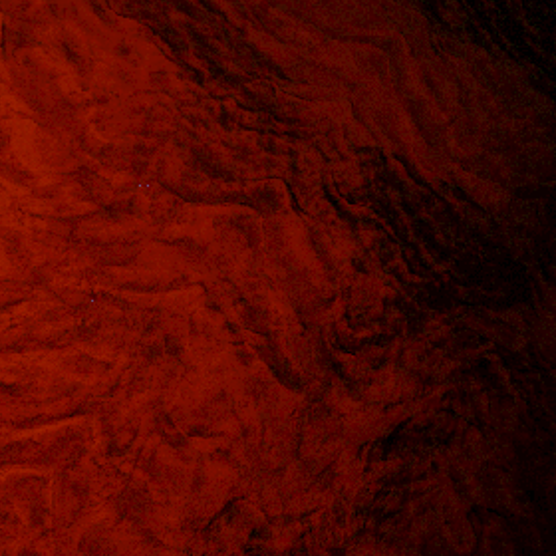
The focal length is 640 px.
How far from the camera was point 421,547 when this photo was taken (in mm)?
2678

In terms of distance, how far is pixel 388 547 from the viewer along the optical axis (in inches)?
103

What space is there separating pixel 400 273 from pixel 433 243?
0.31 m

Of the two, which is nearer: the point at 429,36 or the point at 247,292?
the point at 247,292

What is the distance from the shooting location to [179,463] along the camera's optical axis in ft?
8.03

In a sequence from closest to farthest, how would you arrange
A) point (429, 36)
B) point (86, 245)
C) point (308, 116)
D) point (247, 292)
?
point (86, 245), point (247, 292), point (308, 116), point (429, 36)

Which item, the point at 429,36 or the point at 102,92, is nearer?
the point at 102,92

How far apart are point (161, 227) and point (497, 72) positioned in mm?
2504

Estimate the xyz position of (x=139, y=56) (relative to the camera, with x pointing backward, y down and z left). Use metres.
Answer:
(-3.05, -1.03, 0.62)

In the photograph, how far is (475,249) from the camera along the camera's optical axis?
3.39 m

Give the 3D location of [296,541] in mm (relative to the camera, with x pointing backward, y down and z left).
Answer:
(-2496, 1042, -88)

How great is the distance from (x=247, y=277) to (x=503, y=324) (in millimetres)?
1417

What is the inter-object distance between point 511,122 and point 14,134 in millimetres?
2806

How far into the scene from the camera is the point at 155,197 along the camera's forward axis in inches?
110

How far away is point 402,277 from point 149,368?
1.33 meters

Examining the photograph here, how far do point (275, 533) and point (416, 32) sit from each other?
297cm

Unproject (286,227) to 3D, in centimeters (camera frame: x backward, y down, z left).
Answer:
(-300, -24, -6)

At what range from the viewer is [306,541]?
8.23 ft

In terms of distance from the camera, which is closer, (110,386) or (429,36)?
(110,386)

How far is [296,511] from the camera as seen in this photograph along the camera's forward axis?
2.54 m

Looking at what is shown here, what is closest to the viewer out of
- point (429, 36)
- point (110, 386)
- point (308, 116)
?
point (110, 386)

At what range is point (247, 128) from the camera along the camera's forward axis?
3131mm

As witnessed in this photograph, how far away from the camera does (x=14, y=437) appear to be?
230cm
